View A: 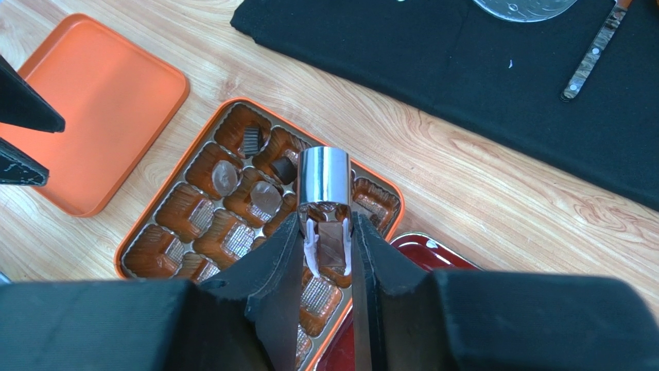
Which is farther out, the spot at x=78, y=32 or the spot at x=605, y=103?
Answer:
the spot at x=78, y=32
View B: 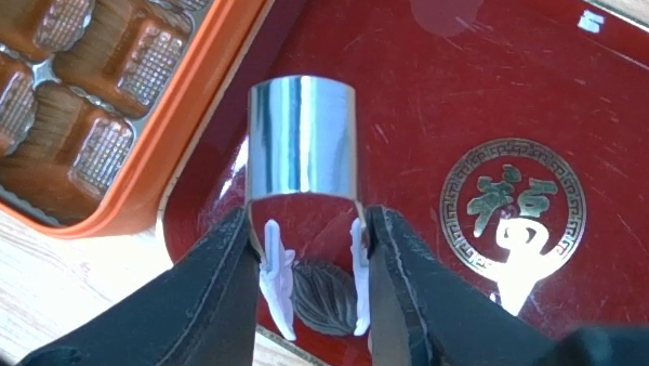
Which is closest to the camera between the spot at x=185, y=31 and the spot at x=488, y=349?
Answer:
the spot at x=488, y=349
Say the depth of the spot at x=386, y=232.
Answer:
12.4 cm
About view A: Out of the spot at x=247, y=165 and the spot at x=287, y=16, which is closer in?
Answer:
the spot at x=247, y=165
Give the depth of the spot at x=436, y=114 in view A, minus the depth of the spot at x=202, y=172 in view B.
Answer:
5.0 cm
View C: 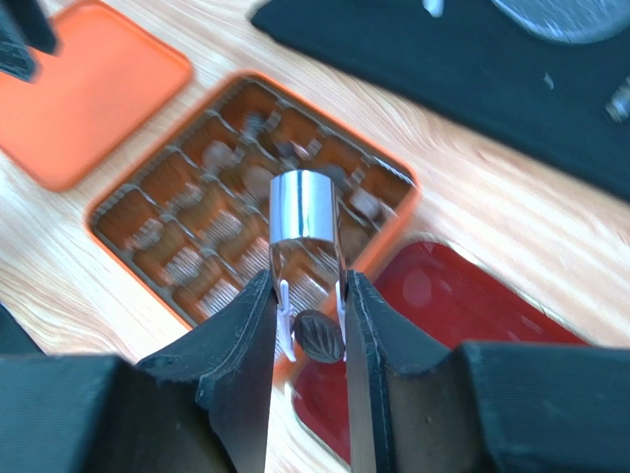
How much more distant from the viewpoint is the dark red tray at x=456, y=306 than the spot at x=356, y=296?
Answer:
20.2 cm
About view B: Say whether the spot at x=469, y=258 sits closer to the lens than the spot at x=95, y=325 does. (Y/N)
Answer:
N
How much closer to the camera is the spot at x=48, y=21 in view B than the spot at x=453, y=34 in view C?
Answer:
12.8 cm
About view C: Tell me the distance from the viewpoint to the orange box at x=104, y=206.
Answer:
31.0 cm
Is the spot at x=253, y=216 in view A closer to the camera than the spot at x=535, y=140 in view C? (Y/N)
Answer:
Y
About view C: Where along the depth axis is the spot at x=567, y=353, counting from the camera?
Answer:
3.4 cm
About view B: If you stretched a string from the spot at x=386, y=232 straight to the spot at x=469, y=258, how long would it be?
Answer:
15.8 cm
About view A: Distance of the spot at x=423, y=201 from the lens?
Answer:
31.7 cm
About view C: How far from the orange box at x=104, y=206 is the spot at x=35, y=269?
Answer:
10.3 cm
